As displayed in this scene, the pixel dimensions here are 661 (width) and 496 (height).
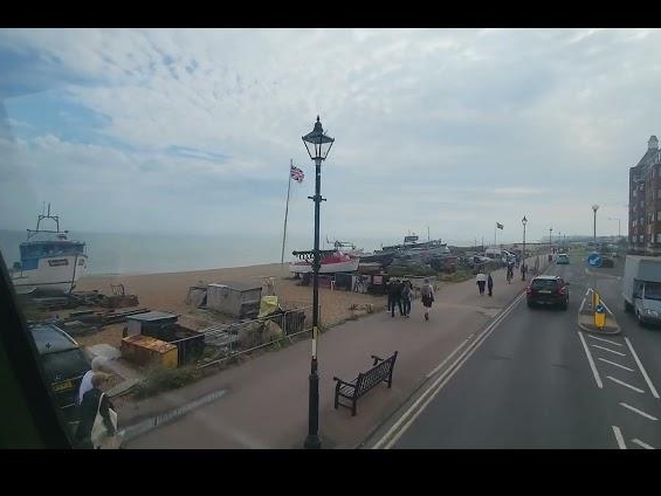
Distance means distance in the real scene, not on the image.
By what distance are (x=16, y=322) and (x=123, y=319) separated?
53.9ft

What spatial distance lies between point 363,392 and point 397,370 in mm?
2548

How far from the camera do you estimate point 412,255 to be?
52646mm

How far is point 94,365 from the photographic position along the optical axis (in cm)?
673

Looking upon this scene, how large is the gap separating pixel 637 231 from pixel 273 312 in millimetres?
61330

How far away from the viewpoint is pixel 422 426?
7.60 meters

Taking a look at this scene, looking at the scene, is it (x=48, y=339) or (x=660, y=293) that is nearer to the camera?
(x=48, y=339)

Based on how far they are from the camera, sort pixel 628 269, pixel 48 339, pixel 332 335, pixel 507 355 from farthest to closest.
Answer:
pixel 628 269 > pixel 332 335 > pixel 507 355 > pixel 48 339

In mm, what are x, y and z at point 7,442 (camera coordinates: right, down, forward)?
(-1891, 1142, 2479)

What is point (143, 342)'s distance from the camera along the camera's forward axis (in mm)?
11264

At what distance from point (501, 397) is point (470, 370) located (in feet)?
6.95

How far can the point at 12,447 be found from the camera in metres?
2.55

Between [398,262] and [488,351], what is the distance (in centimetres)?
3228

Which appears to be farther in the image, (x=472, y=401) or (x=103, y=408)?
(x=472, y=401)

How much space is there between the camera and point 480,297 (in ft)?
80.4

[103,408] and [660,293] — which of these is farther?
[660,293]

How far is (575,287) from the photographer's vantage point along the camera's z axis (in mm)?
30040

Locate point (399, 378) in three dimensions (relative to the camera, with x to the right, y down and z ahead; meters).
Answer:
(1.75, 3.30, 10.28)

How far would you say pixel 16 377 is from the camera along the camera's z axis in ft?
8.30

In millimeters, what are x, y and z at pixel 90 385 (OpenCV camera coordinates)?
(-2726, 1564, 4762)

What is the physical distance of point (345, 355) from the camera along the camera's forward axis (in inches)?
487

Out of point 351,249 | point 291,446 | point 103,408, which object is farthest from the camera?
point 351,249

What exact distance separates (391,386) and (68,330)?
11.9 meters
